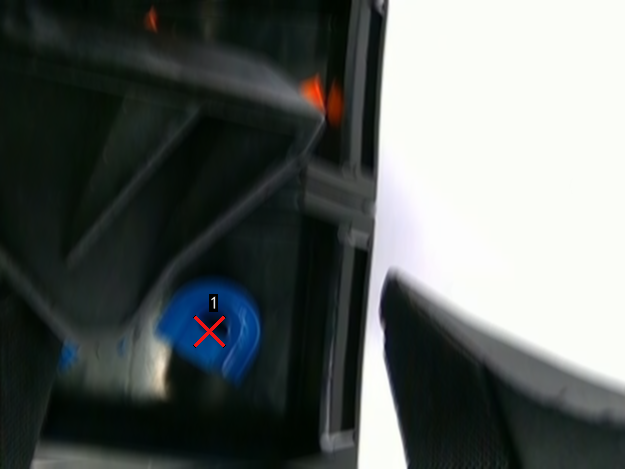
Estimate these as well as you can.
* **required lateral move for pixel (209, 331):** left
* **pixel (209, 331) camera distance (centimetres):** 28.6
